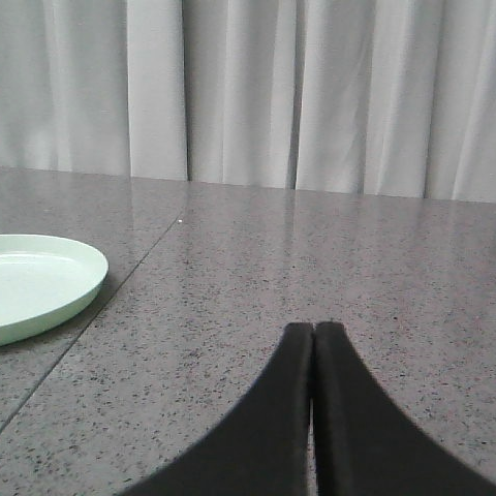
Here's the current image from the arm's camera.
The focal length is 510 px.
distance from fingertips to the plate? Measure in m.
Answer: approx. 0.407m
